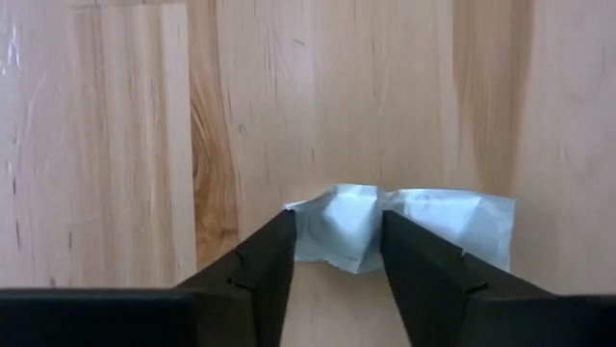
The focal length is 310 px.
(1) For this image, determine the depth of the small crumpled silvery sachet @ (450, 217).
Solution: The camera sees the small crumpled silvery sachet @ (450, 217) at a depth of 9.6 cm.
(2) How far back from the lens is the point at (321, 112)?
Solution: From the lens, the point at (321, 112) is about 11.4 cm away.
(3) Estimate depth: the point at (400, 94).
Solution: The z-distance from the camera to the point at (400, 94) is 11.1 cm.
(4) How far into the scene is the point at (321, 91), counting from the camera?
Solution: The camera sees the point at (321, 91) at a depth of 11.3 cm.
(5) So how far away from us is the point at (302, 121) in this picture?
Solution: The photo places the point at (302, 121) at a depth of 11.4 cm.
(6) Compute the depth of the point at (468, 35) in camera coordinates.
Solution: The point at (468, 35) sits 10.8 cm from the camera.
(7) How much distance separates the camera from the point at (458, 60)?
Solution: In camera coordinates, the point at (458, 60) has a depth of 10.9 cm.
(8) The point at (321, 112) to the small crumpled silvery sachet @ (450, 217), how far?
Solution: A straight line from the point at (321, 112) to the small crumpled silvery sachet @ (450, 217) would be 5.6 cm long.
